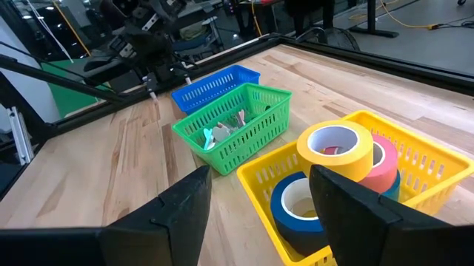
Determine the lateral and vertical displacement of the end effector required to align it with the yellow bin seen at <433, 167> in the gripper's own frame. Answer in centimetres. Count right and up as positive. [+14.6, -3.8]
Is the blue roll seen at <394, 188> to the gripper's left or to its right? right
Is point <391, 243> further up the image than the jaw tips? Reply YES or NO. NO
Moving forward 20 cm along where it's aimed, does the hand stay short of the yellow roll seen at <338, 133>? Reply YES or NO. NO
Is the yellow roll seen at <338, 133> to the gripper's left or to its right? right
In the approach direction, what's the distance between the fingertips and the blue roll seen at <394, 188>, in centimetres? 7.7
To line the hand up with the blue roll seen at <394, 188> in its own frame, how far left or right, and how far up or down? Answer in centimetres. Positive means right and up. [+11.9, -5.9]
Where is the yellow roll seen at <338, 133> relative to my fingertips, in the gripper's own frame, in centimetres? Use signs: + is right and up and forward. [+7.7, -2.0, +10.7]
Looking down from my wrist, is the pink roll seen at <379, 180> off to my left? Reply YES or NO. NO
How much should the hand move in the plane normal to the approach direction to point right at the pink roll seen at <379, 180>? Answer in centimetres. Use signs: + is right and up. [+10.1, -4.8]
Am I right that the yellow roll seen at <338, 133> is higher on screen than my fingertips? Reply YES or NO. YES
